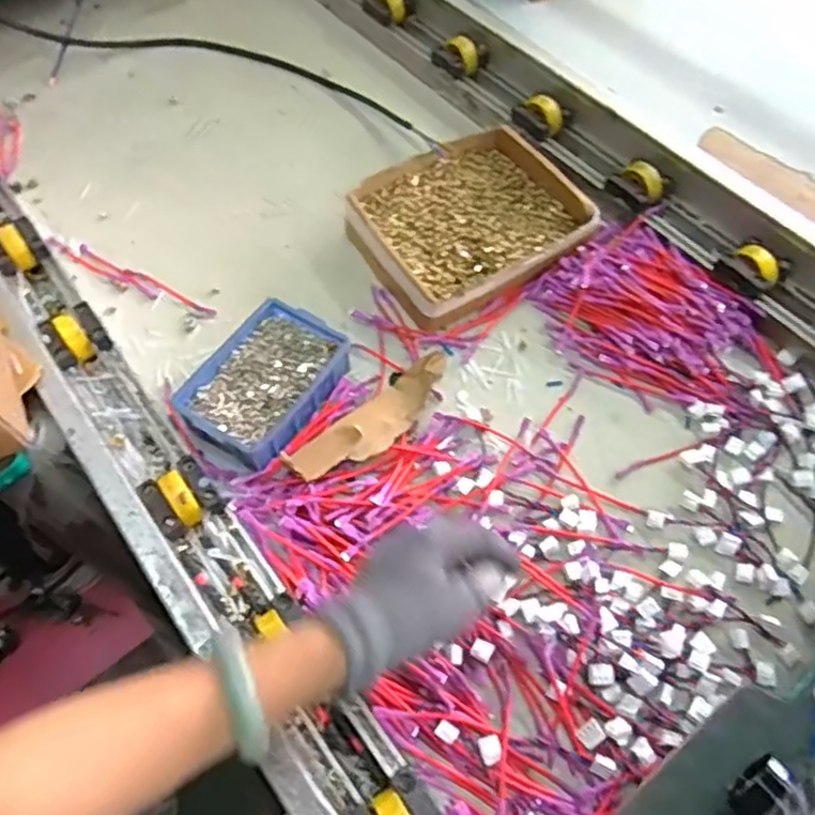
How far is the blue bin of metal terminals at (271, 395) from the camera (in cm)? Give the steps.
Edge pixels: (319, 319), (208, 442)
Real size ≈ 15.4 cm
Apparent size = √((319 - 208)² + (442 - 319)²) = 166 px
Focal length ≈ 710 px
Distance = focal length × real size / apparent size = 710 × 15.4 / 166 = 65.9 cm
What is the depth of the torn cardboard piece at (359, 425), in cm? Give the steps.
Edge pixels: (291, 470), (446, 355)
Real size ≈ 17.5 cm
Apparent size = √((446 - 291)² + (470 - 355)²) = 193 px
Distance = focal length × real size / apparent size = 710 × 17.5 / 193 = 64.4 cm
